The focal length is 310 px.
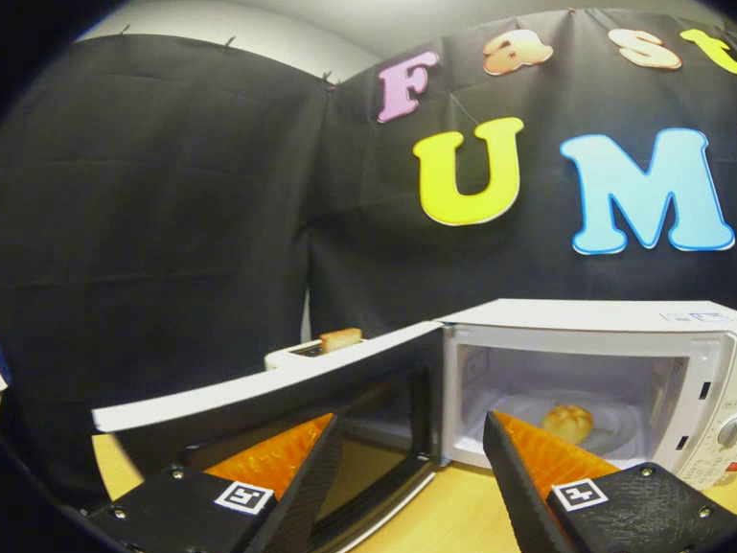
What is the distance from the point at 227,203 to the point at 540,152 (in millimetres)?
857

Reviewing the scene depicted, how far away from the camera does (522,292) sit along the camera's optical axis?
0.574 meters

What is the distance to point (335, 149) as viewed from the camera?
1014 mm

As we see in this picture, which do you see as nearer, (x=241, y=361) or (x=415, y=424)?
(x=415, y=424)

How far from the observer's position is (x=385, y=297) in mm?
824

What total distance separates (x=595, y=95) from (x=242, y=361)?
1241 mm

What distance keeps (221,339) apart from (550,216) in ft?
3.011

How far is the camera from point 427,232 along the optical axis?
73.6 cm

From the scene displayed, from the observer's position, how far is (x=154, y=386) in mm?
683

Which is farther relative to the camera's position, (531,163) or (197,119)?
(197,119)

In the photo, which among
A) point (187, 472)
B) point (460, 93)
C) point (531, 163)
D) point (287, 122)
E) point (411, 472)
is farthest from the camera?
point (287, 122)

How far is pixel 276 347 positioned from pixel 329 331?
0.600 ft

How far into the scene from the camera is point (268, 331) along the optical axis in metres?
0.943

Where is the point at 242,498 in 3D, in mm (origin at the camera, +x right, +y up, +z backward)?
(-39, -70, -61)

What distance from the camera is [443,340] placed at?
30.9 cm

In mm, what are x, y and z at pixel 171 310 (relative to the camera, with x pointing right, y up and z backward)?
(-560, -95, -752)

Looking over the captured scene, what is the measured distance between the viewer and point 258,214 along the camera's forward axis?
942 millimetres

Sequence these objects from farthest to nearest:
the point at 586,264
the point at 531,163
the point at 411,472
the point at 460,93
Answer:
the point at 460,93
the point at 531,163
the point at 586,264
the point at 411,472

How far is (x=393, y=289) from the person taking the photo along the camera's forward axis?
2.652 ft

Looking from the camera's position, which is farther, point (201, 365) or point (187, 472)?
point (201, 365)

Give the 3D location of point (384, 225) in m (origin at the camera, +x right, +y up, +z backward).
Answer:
(0.041, 0.156, -0.831)

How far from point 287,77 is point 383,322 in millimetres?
1162

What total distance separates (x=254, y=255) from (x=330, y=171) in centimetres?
40.2
